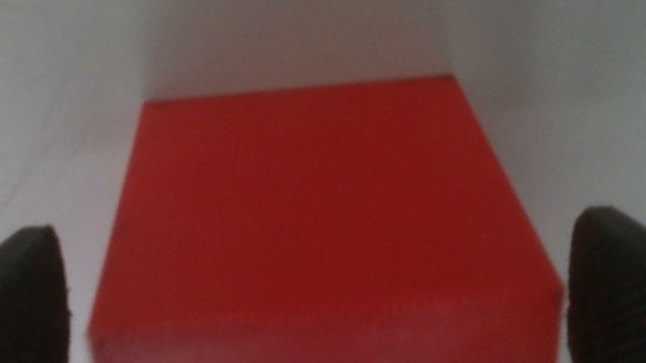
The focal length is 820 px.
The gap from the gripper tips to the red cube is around 1 in.
